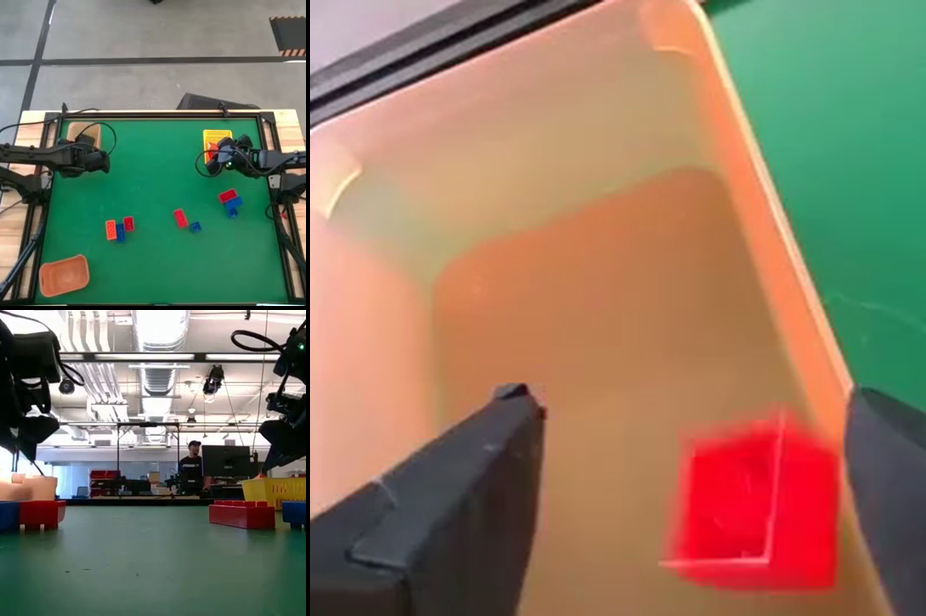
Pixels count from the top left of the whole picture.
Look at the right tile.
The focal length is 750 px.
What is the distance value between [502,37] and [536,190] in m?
0.087

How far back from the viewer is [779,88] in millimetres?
265

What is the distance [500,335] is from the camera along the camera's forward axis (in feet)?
0.849

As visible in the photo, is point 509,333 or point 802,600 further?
point 509,333

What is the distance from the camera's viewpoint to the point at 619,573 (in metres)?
0.215

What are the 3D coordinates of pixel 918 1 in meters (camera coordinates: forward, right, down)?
(0.261, 0.107, -0.109)

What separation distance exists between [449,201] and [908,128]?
6.26 inches

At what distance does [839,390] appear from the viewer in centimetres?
20.8

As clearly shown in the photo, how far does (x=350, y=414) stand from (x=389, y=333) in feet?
0.123

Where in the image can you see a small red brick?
[756, 501]

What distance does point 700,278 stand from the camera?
24.4 cm

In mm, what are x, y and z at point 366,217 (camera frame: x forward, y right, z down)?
(252, -85, -30)

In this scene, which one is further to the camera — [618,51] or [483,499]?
[618,51]

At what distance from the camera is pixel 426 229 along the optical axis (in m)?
0.271

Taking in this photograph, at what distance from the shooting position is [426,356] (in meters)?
0.263

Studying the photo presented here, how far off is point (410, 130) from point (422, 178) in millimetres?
21

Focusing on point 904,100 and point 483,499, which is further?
point 904,100

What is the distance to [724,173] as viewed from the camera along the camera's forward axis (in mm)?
255
